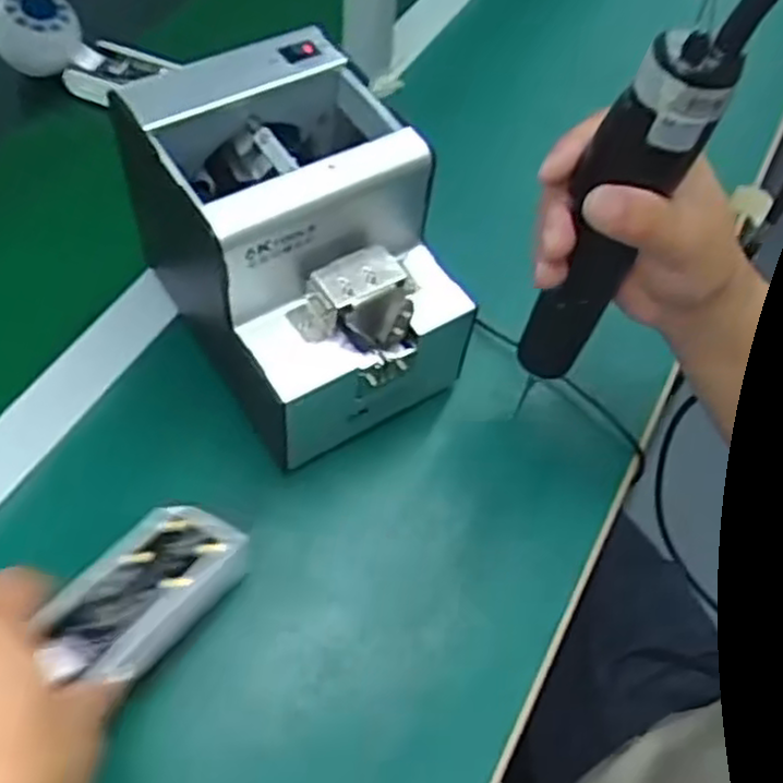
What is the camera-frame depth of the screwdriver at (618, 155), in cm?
39.3
